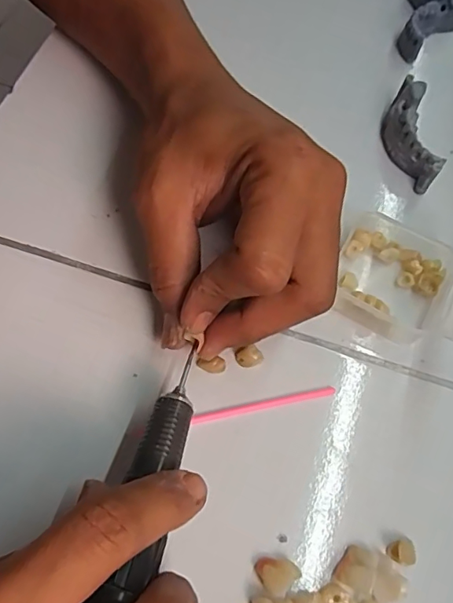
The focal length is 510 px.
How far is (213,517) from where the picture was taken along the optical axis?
0.211 m

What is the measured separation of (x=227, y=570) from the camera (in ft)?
0.663

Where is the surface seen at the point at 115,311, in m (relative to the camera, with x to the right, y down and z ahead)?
(-0.056, 0.005, 0.251)

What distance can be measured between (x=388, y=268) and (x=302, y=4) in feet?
1.184

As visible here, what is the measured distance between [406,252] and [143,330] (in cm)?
14.4

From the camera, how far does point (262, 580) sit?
198 mm

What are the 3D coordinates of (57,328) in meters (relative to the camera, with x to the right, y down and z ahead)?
(-0.083, 0.013, 0.244)

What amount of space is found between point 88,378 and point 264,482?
0.303 ft

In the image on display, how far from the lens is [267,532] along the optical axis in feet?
0.696

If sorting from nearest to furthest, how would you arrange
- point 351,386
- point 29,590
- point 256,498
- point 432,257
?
point 29,590 → point 256,498 → point 351,386 → point 432,257

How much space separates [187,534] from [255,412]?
6.0cm

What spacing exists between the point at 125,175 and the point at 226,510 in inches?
7.23

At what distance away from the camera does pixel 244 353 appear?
241 millimetres

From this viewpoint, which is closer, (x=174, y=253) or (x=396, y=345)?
(x=174, y=253)

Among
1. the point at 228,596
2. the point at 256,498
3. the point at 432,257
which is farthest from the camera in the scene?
the point at 432,257

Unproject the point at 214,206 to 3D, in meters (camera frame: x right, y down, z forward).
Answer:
(-0.006, -0.042, 0.227)

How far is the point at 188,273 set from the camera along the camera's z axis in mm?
222

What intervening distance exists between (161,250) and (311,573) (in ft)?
0.479

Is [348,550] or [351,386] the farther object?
[351,386]

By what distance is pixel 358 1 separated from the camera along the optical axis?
48.5cm

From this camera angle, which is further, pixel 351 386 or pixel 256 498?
pixel 351 386

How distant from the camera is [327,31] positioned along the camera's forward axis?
520 mm

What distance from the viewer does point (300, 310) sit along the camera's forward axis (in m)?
0.213
